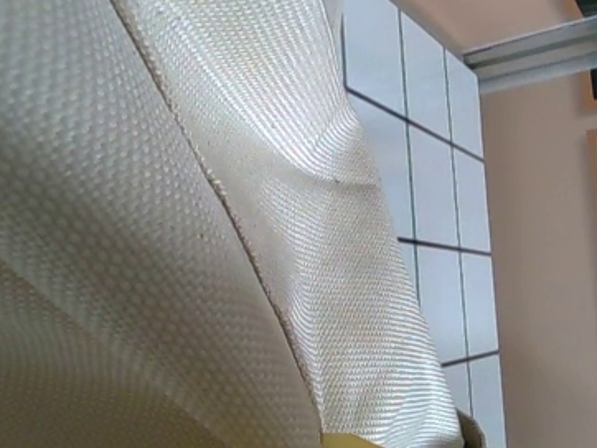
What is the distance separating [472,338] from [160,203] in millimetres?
567

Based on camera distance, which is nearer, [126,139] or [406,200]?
[126,139]

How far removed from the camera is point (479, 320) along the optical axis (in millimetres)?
625

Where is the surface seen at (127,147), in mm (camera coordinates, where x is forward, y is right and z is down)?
(73, -19, -9)

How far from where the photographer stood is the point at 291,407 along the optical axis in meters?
0.075

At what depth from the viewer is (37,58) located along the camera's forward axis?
70mm

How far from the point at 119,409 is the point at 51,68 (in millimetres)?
54

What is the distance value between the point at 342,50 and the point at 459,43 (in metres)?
0.272

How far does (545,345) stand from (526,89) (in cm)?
28.5

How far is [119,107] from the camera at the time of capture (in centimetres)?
7.4

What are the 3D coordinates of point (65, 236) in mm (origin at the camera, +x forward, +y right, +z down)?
(72, -26, 1)

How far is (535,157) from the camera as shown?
719 mm

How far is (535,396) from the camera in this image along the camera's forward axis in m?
0.685

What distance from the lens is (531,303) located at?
2.293ft

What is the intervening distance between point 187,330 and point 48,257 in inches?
0.69

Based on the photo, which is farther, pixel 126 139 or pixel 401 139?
pixel 401 139

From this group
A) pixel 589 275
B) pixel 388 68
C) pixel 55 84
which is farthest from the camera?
pixel 589 275

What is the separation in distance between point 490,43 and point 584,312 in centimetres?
30.5

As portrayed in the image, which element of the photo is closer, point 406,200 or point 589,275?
point 406,200

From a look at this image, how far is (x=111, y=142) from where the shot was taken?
72mm

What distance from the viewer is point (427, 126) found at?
570 mm

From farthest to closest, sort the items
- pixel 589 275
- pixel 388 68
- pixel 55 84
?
pixel 589 275 > pixel 388 68 > pixel 55 84

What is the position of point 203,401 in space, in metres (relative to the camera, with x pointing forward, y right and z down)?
(0.074, -0.011, 0.020)
